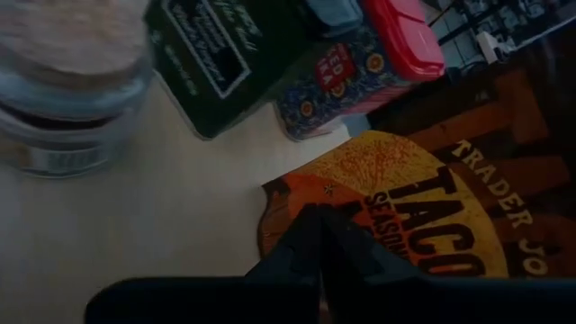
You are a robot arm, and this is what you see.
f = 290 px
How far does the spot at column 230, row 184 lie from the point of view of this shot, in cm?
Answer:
14.2 centimeters
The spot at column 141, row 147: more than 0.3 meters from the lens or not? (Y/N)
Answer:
N
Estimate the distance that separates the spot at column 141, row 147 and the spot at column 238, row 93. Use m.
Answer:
0.047 meters
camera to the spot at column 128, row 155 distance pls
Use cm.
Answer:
11.7 centimeters
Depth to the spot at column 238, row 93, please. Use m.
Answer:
0.113 meters
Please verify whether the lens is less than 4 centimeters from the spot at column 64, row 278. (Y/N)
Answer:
N
